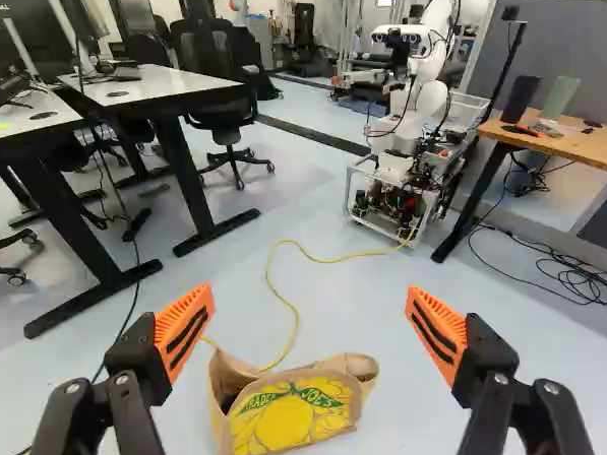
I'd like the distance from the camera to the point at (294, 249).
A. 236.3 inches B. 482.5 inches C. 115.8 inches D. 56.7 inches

D. 56.7 inches

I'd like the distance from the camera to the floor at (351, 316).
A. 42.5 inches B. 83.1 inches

A. 42.5 inches

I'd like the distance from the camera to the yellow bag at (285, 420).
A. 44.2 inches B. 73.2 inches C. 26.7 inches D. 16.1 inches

C. 26.7 inches

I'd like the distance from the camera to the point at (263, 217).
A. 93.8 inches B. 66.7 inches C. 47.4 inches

B. 66.7 inches

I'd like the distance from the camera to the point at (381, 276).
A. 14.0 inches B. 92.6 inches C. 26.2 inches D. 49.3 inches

D. 49.3 inches

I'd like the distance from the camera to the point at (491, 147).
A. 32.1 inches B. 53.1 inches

B. 53.1 inches

